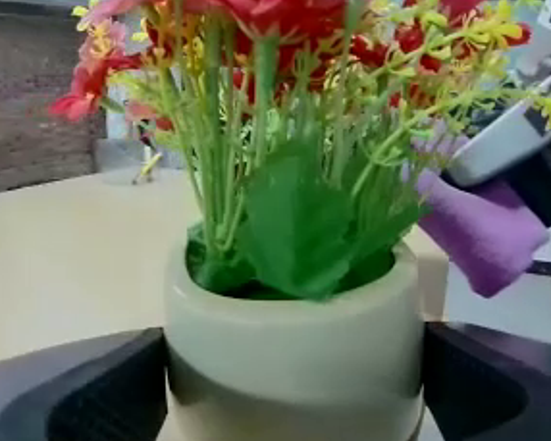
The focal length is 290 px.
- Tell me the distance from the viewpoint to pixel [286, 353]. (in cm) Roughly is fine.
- Somewhere near 8 cm.
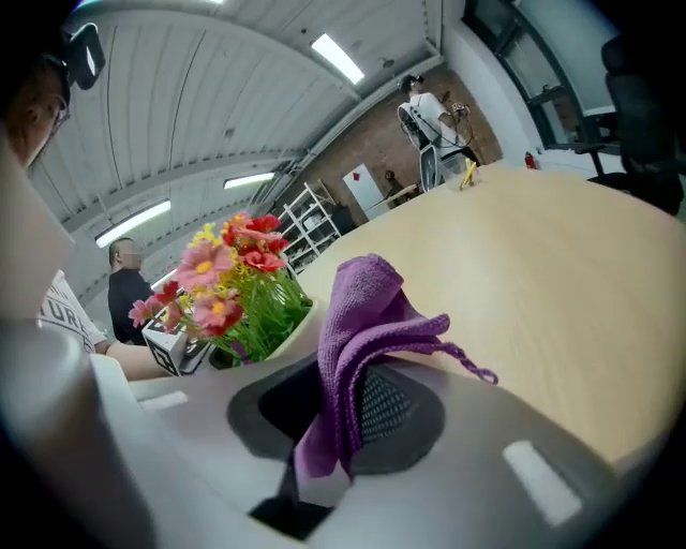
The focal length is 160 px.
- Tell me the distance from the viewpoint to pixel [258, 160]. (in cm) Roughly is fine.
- Somewhere near 273 cm.
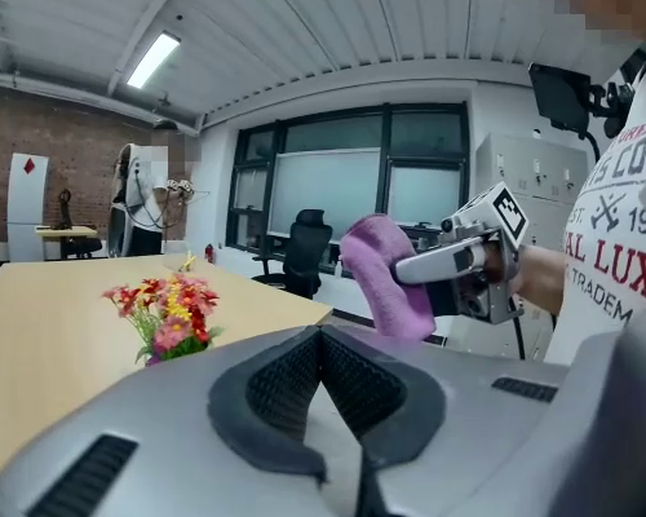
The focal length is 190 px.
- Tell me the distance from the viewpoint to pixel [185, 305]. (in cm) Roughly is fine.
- Somewhere near 24 cm.
